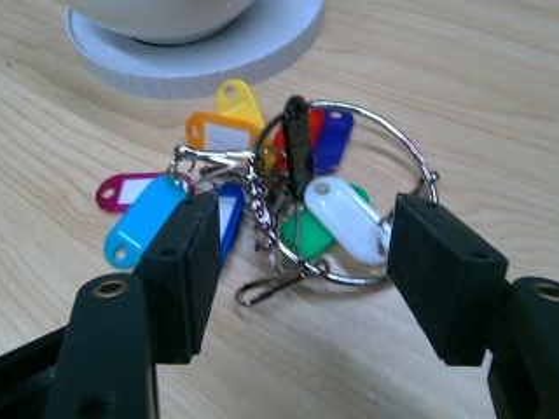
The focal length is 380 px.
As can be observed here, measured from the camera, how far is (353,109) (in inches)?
7.92

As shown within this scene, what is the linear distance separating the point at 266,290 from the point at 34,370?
0.317ft

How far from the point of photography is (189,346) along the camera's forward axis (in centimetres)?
7.5

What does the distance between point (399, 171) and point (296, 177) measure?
0.181 ft

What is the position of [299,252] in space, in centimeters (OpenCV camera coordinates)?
(0.8, 1.8, 15.8)

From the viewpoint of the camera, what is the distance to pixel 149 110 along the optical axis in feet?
0.699

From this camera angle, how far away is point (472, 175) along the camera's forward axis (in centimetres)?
18.2

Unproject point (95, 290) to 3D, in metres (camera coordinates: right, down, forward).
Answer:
(-0.033, 0.014, 0.066)

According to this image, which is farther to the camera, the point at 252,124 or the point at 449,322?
the point at 252,124

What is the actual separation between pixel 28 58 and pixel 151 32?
4.28 inches

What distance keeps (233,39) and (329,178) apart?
0.109 m

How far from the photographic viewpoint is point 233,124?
0.177 m

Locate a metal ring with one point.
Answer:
(395, 142)

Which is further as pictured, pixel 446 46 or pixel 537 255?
pixel 446 46

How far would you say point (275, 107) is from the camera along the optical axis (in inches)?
8.26

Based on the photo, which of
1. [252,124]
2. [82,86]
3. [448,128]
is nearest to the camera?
[252,124]

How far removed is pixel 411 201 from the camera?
9.5cm

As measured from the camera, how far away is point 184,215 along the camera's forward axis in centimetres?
8.9
